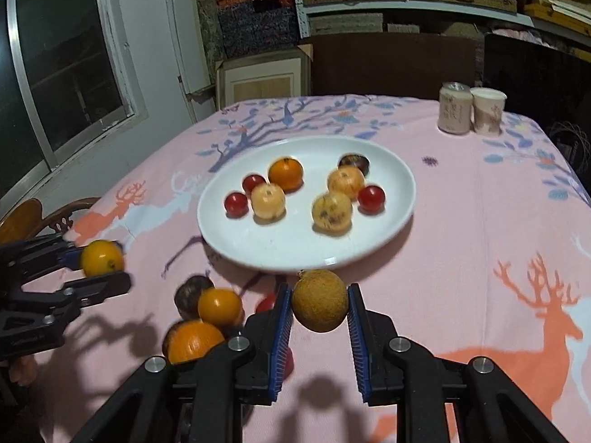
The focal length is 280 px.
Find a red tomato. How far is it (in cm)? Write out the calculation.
Location: (372, 198)
Opposite edges: (357, 199), (385, 199)
Size in pixels = 385 - 357 = 28 px
Physical size ~ 3.0 cm
Depth = focal length * physical size / size in pixels = 280 * 3.0 / 28 = 30.0 cm
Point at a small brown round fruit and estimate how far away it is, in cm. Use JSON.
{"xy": [319, 300], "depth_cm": 11.0}
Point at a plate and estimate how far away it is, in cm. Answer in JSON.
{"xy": [286, 245], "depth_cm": 28.7}
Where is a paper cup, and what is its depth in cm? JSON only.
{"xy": [490, 102], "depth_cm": 40.3}
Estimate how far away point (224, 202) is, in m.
0.32
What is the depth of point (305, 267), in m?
0.22
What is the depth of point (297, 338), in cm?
21.4
